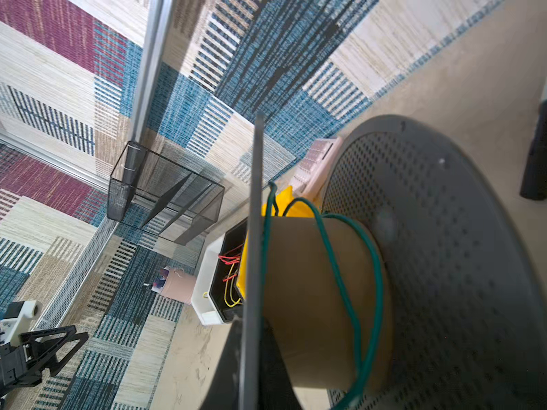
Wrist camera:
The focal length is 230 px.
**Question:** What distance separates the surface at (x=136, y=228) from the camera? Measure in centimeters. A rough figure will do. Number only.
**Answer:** 91

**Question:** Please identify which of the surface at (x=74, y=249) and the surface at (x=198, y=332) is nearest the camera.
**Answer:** surface at (x=198, y=332)

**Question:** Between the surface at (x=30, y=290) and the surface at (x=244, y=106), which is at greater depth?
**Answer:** surface at (x=30, y=290)

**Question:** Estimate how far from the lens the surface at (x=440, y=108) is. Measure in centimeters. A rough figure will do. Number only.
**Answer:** 32

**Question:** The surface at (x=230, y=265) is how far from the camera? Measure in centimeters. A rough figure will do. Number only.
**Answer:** 53

